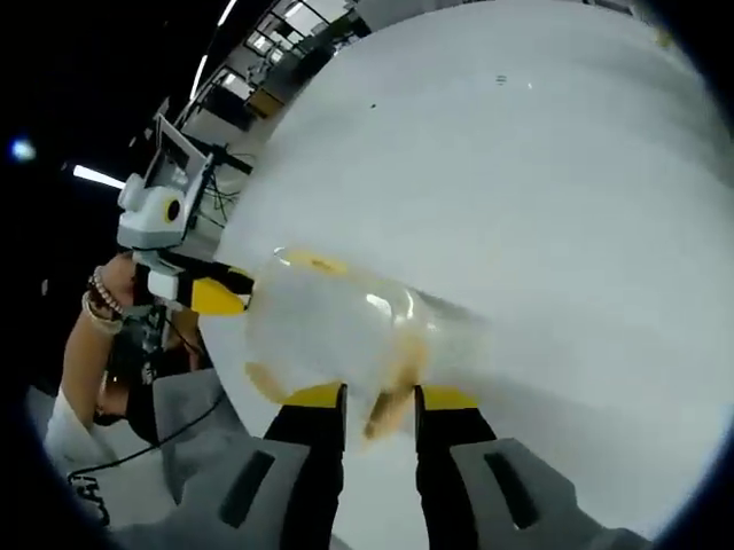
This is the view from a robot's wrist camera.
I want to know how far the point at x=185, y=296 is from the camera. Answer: roughly 6.2 in
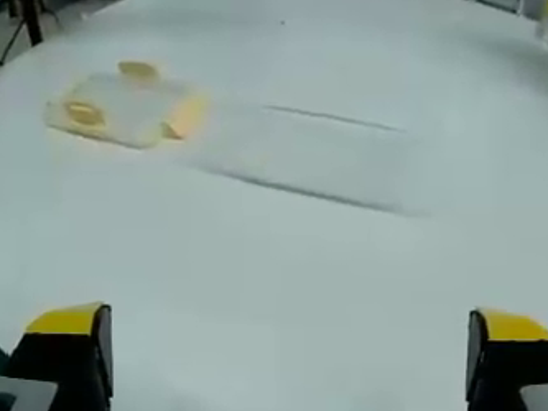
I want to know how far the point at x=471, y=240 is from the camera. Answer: roughly 9.2 in
